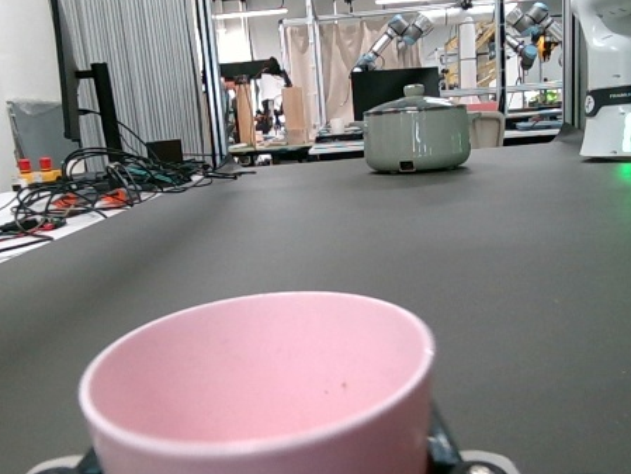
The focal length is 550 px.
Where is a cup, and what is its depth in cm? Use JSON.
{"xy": [260, 424], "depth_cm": 14.9}
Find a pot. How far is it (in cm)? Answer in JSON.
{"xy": [416, 132], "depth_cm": 117.2}
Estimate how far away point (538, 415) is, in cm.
22.7
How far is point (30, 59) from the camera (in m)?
2.644
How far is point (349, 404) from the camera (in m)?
0.142
